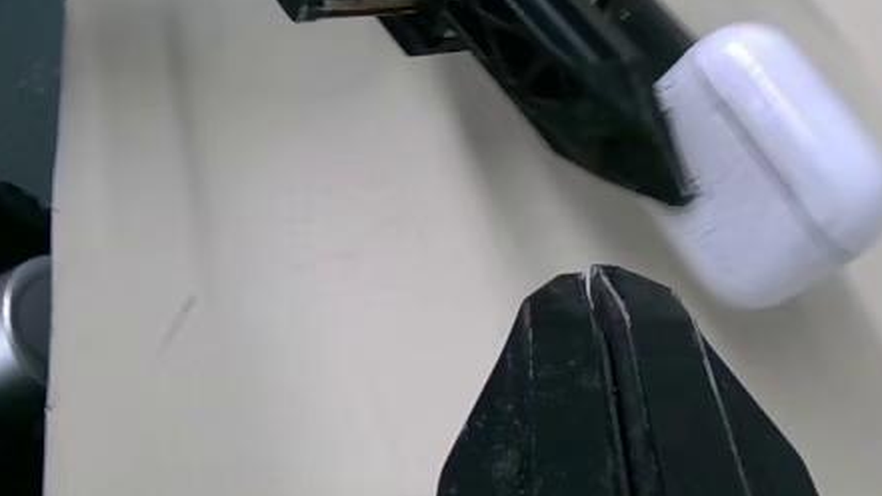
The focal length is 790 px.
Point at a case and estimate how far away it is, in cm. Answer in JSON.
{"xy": [771, 163], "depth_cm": 13.7}
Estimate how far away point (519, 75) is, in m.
0.159
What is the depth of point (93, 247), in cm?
25.3
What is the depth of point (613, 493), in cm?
6.2
